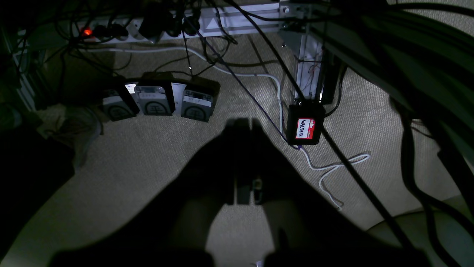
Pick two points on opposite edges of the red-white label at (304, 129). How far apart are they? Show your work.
Physical span: about 6.6 cm
Edges: (304, 139), (306, 118)
Span in pixels = sqrt((306 - 304)^2 + (139 - 118)^2) = 21 px
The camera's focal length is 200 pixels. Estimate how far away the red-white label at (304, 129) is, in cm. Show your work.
Depth = focal length * physical span / span in pixels = 200 * 6.6 / 21 = 62.9 cm
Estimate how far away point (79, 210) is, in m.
0.99
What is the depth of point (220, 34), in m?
0.48
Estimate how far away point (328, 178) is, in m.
0.86
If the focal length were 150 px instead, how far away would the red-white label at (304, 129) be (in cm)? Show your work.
Depth = focal length * physical span / span in pixels = 150 * 6.6 / 21 = 47.1 cm
